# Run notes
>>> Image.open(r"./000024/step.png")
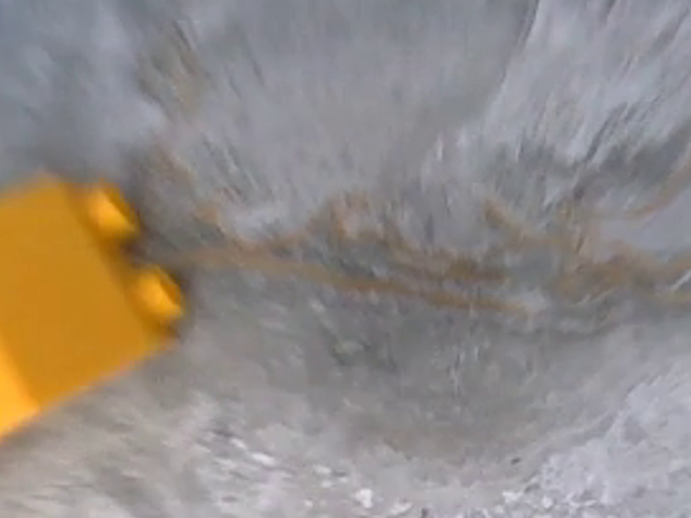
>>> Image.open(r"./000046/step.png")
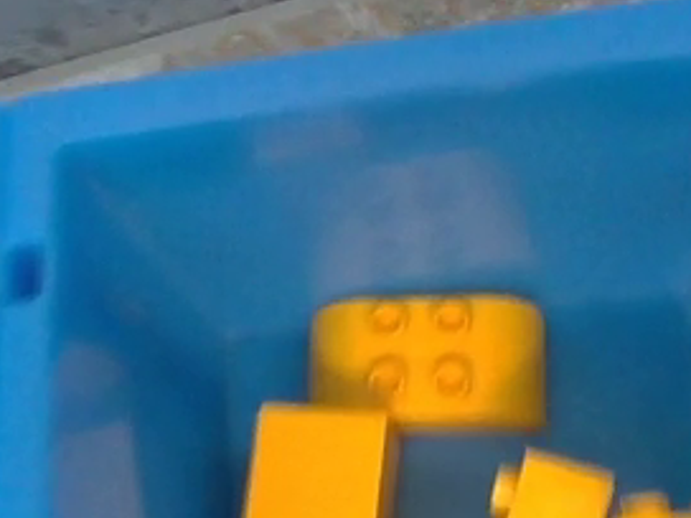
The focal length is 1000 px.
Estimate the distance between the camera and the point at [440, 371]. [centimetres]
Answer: 25.0cm
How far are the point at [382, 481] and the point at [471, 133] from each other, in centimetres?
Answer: 8.7cm
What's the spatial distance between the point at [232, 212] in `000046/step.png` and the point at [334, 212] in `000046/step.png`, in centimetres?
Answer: 2.2cm
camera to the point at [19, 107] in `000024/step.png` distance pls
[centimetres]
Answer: 17.2cm
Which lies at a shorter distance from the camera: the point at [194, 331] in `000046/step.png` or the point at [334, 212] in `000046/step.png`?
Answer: the point at [334, 212] in `000046/step.png`
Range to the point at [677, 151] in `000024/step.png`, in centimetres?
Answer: 16.4cm
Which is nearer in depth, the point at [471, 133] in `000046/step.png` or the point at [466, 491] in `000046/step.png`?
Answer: the point at [471, 133] in `000046/step.png`
